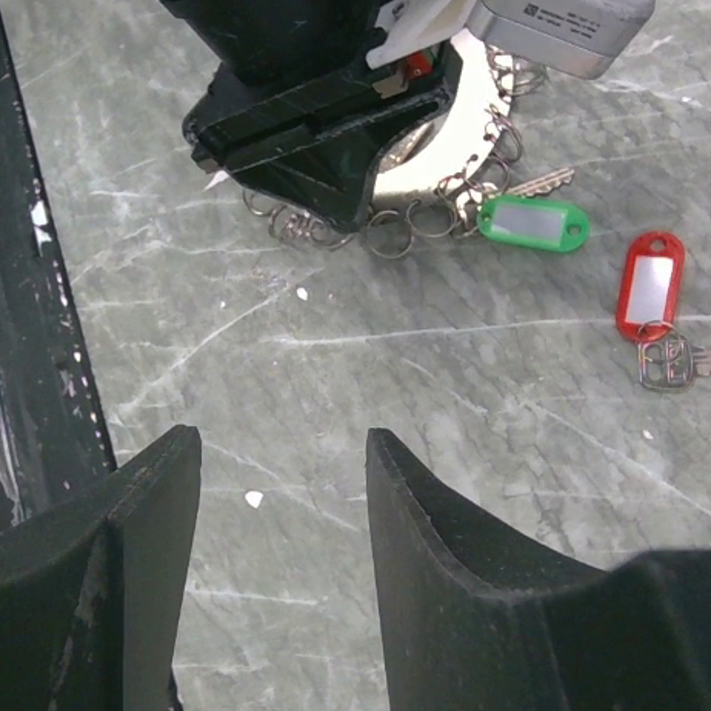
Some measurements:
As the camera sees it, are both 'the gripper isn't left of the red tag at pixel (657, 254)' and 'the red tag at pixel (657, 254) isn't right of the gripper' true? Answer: no
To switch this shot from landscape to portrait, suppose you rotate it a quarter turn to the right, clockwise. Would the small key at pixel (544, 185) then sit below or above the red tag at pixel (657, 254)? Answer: above
